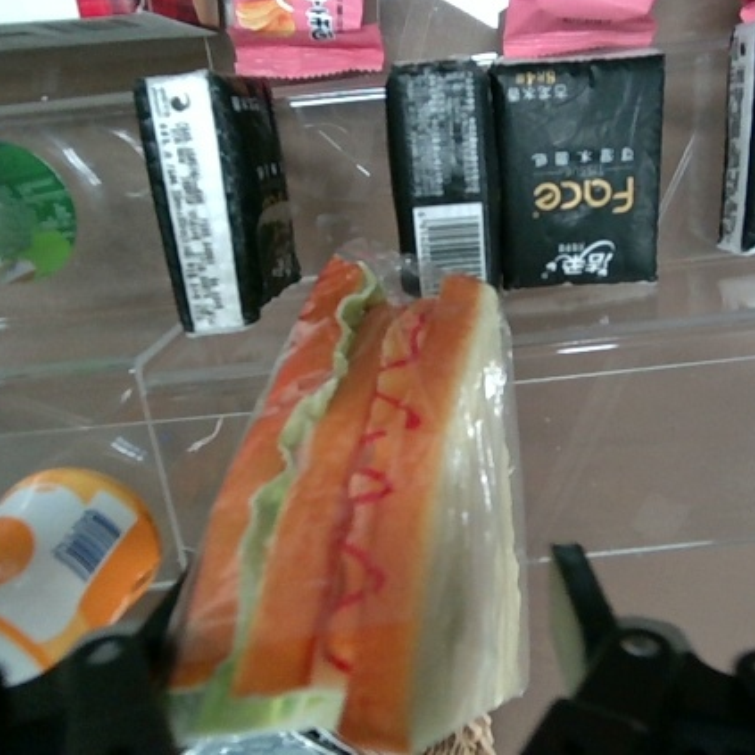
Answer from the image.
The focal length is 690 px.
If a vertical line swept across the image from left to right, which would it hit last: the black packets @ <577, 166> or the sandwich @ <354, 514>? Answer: The black packets.
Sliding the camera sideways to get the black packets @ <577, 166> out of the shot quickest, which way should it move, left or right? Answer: Left.
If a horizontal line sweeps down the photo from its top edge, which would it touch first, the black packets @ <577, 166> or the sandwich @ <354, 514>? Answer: The black packets.
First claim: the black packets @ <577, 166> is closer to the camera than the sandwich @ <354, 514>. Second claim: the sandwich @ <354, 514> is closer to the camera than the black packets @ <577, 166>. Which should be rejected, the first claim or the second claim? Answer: The first claim.
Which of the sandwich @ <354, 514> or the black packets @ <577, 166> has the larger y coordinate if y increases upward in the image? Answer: The black packets.
